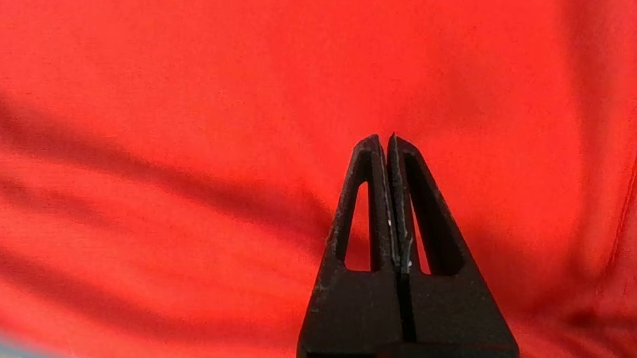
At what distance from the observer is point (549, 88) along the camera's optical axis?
122 mm

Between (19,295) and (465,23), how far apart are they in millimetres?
224

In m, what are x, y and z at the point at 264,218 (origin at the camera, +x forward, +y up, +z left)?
(0.160, -0.015, 0.021)

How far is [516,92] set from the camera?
12.5 centimetres

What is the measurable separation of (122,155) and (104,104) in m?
0.021

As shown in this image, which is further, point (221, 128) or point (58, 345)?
point (58, 345)

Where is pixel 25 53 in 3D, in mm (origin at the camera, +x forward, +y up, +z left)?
(170, 51, 119)

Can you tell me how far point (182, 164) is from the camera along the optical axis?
0.536 ft

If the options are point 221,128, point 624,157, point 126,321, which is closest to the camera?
point 624,157

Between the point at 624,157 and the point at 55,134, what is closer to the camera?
the point at 624,157

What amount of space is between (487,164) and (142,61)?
13.3cm

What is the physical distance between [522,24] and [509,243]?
7.2 cm

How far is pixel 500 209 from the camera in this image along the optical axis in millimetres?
135

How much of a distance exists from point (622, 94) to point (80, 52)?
195 mm

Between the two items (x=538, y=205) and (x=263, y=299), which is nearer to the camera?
(x=538, y=205)

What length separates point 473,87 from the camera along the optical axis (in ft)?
0.418

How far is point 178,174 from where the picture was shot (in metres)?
0.165

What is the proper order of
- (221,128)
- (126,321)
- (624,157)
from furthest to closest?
(126,321), (221,128), (624,157)

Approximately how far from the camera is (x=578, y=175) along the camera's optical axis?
0.126 m

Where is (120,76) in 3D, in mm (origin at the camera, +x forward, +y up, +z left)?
(162, 41, 77)

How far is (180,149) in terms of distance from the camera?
162mm

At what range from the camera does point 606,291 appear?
0.426ft

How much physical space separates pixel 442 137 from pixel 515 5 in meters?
0.046
